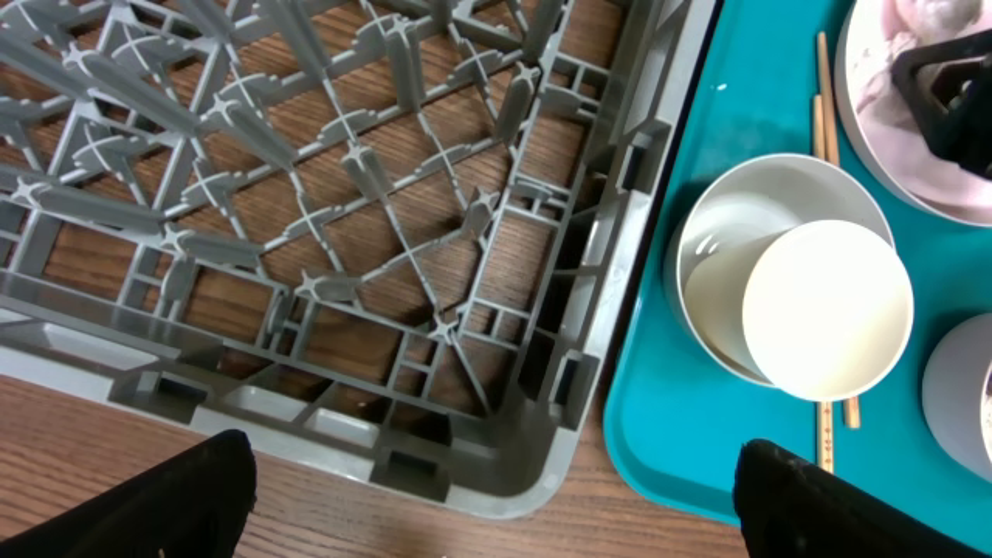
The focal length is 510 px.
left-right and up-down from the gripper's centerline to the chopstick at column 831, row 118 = right: 203 millimetres and up: 28 millimetres
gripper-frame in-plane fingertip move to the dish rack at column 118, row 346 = left: 157 millimetres and down: 43 millimetres
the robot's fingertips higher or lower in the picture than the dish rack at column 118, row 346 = lower
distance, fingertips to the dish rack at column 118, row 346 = 192 millimetres
